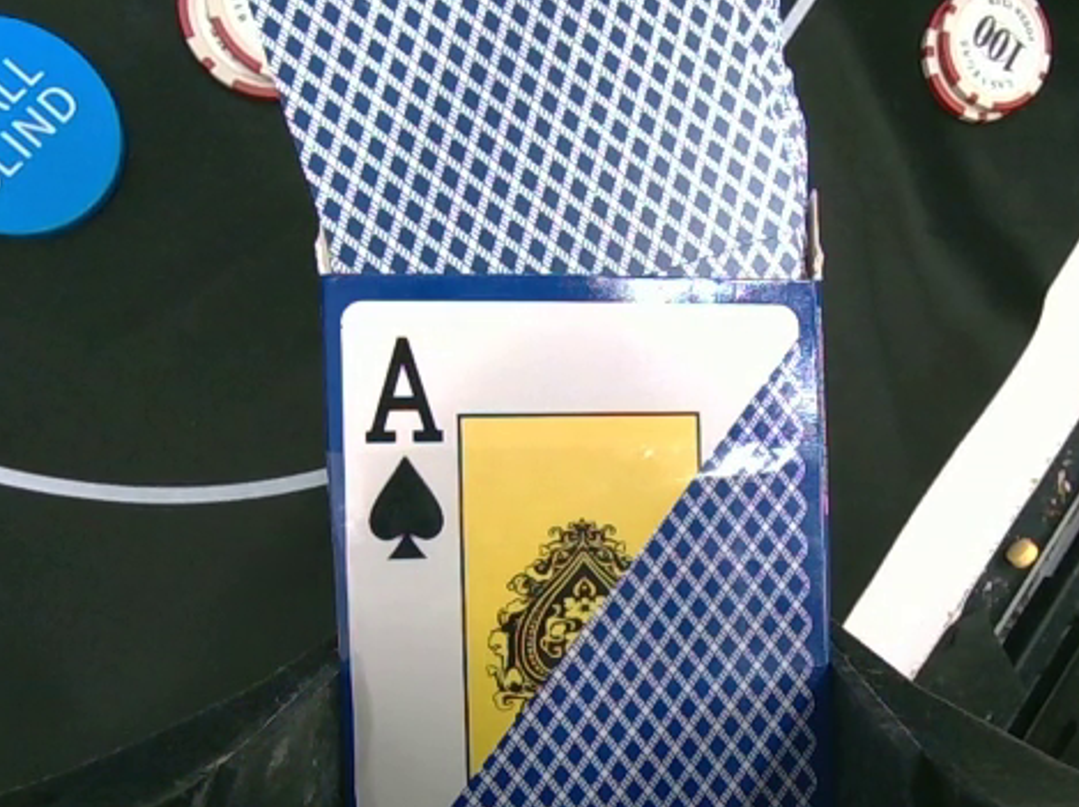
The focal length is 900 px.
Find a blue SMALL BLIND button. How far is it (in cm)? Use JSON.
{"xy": [3, 125], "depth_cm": 21.4}
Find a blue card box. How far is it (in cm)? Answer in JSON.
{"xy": [578, 656], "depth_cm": 11.5}
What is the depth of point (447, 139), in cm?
11.6
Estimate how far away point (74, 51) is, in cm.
21.6
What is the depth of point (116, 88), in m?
0.22
